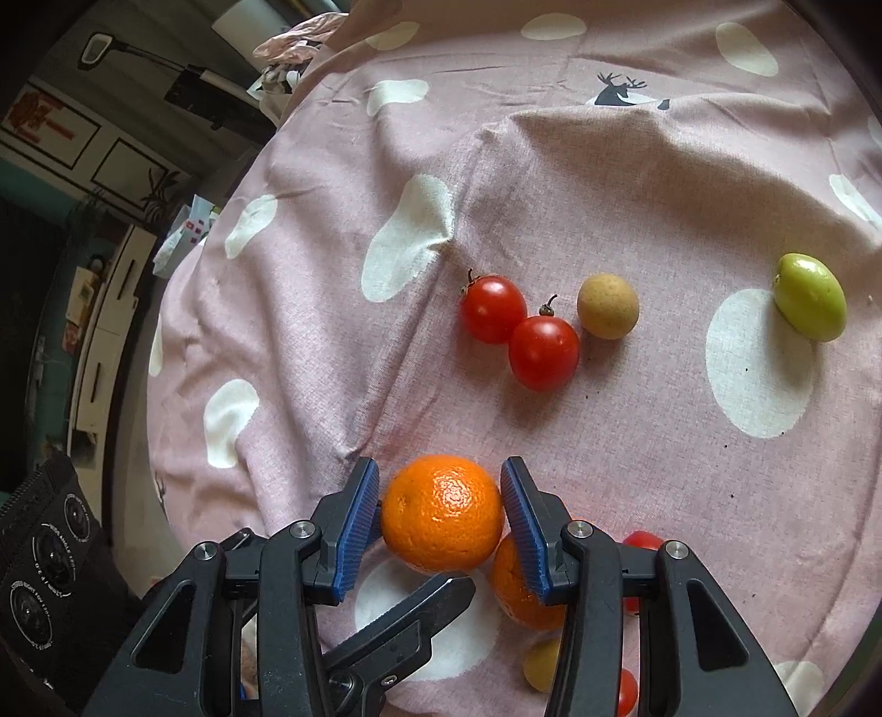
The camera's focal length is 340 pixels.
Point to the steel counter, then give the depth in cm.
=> not found
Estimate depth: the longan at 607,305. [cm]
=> 11.6
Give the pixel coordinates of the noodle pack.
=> not in this picture
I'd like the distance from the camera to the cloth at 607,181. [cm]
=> 13.1
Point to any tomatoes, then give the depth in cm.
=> 543,353, 11.9 cm
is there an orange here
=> yes
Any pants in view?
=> no
